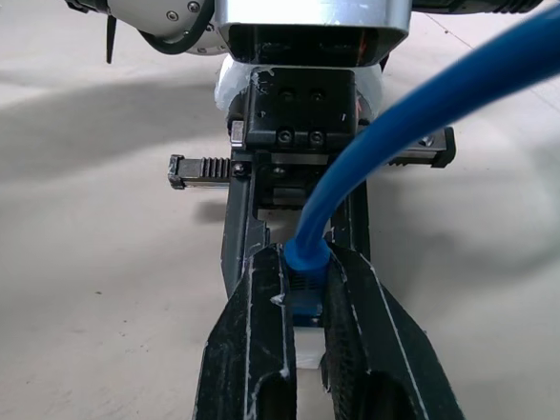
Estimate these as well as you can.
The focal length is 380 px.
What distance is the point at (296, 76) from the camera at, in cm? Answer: approximately 11.4 cm
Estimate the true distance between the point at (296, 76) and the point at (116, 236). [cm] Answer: approximately 9.9 cm
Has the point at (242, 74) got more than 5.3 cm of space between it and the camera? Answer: yep
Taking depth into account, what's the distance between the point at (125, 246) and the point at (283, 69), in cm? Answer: approximately 9.5 cm
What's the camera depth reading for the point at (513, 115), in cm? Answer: approximately 21.6 cm
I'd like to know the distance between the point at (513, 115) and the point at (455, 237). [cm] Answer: approximately 10.6 cm
